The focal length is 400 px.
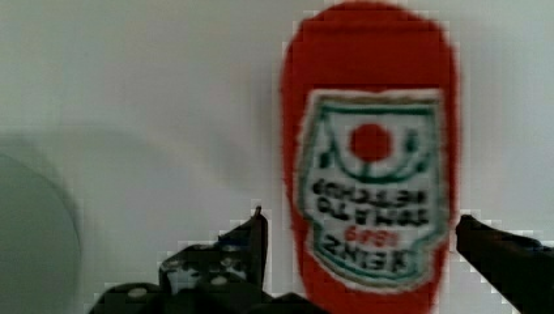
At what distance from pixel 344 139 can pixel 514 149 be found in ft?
0.30

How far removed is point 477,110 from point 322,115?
87mm

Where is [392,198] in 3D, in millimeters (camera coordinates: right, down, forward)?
(42, 17, 154)

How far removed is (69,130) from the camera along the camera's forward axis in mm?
186

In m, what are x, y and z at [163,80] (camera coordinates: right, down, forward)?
(-0.056, -0.034, 0.190)

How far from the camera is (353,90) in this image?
15.1cm

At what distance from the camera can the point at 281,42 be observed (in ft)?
0.64

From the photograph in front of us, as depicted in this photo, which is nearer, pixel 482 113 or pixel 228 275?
pixel 228 275

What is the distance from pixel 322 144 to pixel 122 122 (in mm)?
96

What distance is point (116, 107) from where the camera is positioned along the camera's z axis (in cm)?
18.7

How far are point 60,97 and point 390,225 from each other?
15.6 cm

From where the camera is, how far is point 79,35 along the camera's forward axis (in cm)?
18.6

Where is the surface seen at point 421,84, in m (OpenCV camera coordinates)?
(0.051, -0.025, 0.149)

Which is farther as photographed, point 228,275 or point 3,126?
point 3,126

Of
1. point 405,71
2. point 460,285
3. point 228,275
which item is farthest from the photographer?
point 460,285

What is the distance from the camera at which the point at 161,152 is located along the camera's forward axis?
0.623ft

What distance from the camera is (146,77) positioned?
0.19m

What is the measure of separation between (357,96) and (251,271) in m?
0.07

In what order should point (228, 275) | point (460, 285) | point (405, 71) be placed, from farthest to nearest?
point (460, 285) > point (405, 71) > point (228, 275)

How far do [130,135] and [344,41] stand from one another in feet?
0.35

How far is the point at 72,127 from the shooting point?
0.611 feet

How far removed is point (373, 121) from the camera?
0.15m
